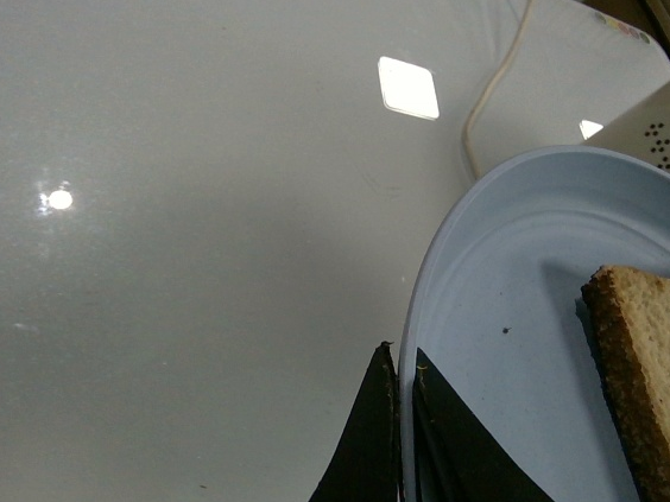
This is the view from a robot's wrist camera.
Which has the lower depth value, the surface at (38, 169) or the surface at (524, 261)? Answer in JSON. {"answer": "surface at (524, 261)"}
Has the surface at (214, 216) got more than 10 cm of space between it and the camera? Answer in JSON. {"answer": true}
The surface at (487, 83) vs the surface at (390, 461): how much deeper into the scene is the first (cm)? Answer in JSON. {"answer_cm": 44.3}
Distance of the surface at (623, 277) from the lens (cm)? Answer in JSON. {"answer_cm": 15.2}
The surface at (524, 496) — depth (cm)? Answer in JSON. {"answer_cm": 6.3}
